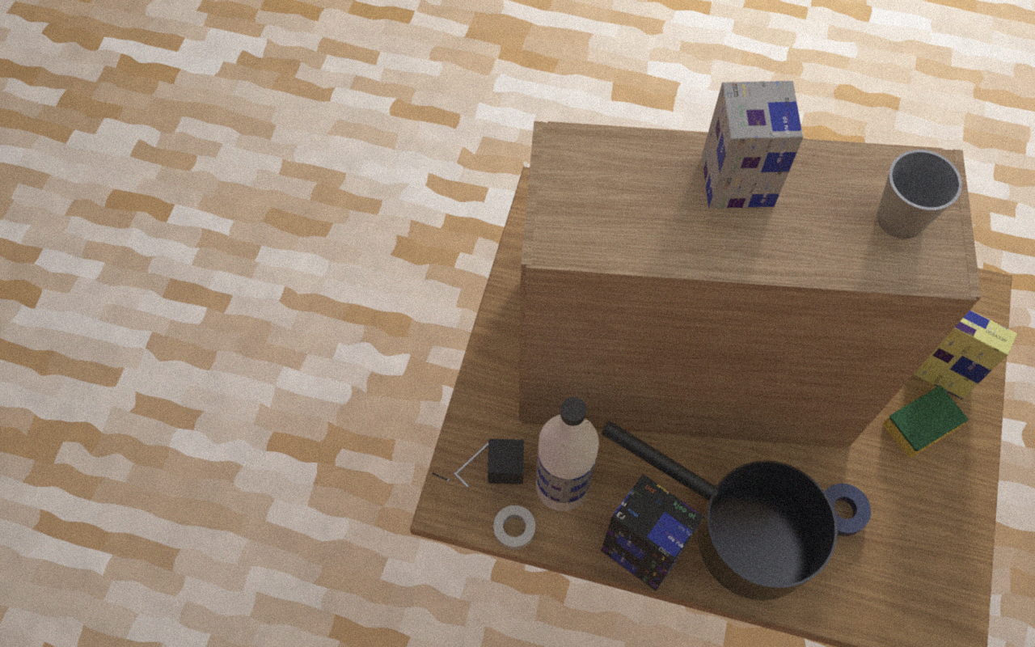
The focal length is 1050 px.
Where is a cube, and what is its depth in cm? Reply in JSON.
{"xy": [505, 461], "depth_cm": 146.1}
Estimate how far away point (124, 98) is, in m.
2.60
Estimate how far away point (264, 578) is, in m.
2.08
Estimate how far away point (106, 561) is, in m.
2.10
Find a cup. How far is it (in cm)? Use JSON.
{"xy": [921, 188], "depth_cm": 112.4}
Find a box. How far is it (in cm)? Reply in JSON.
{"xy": [751, 143], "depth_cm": 103.6}
